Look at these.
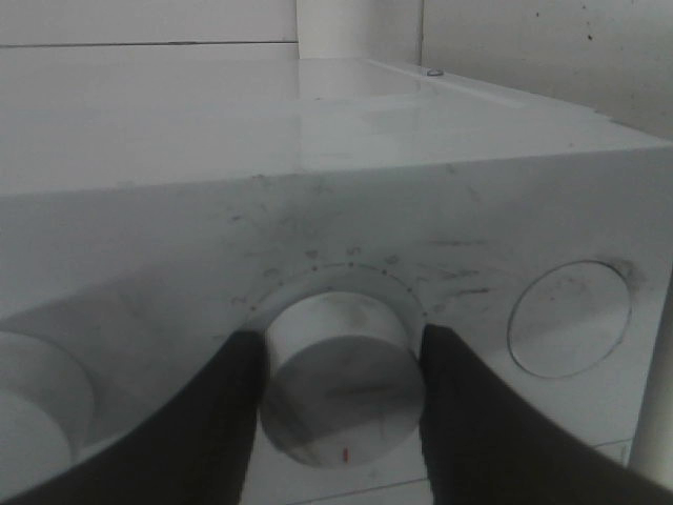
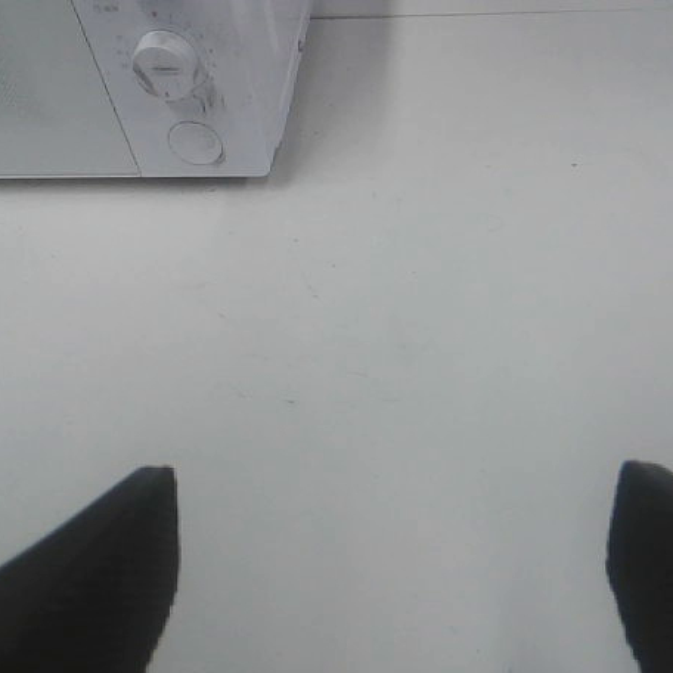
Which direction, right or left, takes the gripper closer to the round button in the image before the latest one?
right
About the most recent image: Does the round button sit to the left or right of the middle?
left
